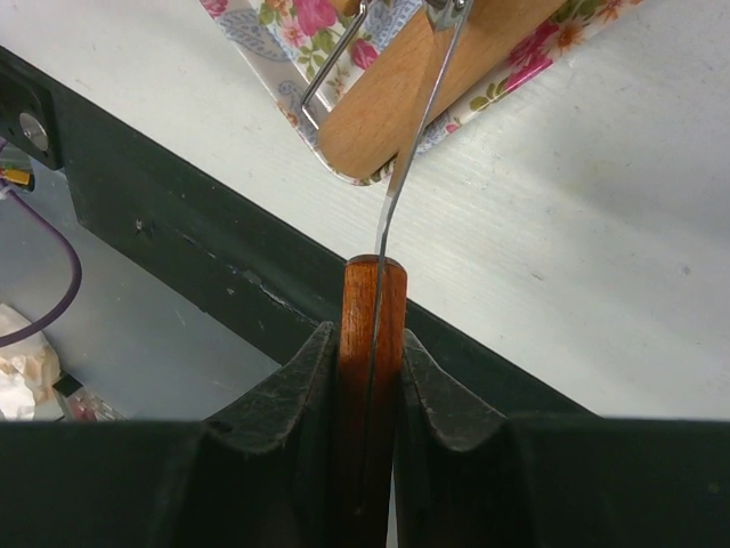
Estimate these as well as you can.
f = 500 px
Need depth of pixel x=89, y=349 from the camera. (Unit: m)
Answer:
0.62
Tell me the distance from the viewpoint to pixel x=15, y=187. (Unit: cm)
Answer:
47
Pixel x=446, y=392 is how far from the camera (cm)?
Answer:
9
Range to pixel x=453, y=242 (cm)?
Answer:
24
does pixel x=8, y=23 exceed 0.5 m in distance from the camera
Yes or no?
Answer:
no
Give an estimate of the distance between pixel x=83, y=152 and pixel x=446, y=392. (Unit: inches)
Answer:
15
